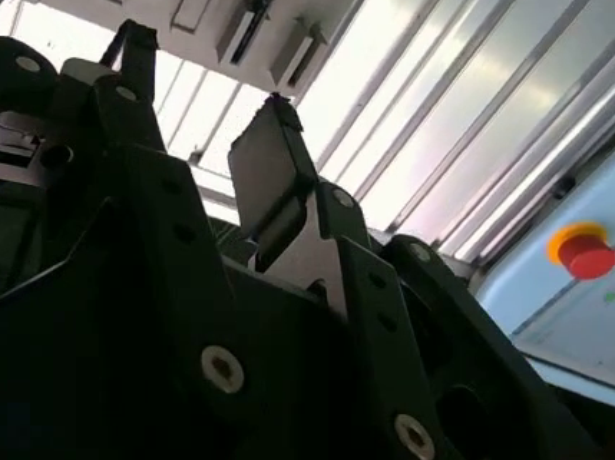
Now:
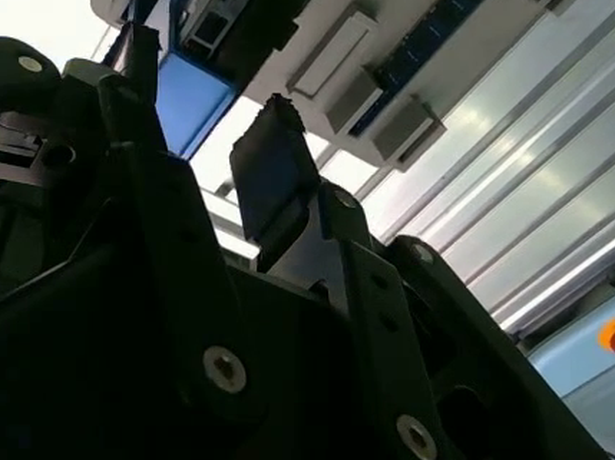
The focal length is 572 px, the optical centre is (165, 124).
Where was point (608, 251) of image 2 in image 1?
[551, 162]
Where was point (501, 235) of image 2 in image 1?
[432, 157]
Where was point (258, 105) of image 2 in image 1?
hidden
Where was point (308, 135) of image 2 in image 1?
[209, 73]
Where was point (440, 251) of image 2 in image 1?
[374, 180]
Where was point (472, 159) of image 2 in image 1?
[381, 80]
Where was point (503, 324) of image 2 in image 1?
[459, 252]
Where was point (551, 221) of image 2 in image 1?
[480, 137]
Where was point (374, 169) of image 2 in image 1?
hidden
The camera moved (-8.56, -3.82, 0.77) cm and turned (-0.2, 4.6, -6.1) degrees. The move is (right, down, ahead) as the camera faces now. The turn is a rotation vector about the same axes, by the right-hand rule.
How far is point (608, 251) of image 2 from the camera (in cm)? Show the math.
Match in image 1: (551, 162)
Lens distortion: too large to triangulate
Estimated depth ≈ 39.6 cm
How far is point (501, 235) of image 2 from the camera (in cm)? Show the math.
Match in image 1: (432, 157)
Lens distortion: small
Without the rotation = (432, 157) rotated by (0.2, -4.6, 6.1) degrees = (373, 179)
Shift in x = 373 - 501 = -128 px
Pixels from centre = 373 - 165 = 208 px
Depth = (focal length * move right - pixels from centre * move ahead) / shift = (572 * (-8.56) - 208 * 0.77) / (-128) = (-4896.32 - 160.16) / (-128) = -5056.48 / (-128) = 39.5 cm
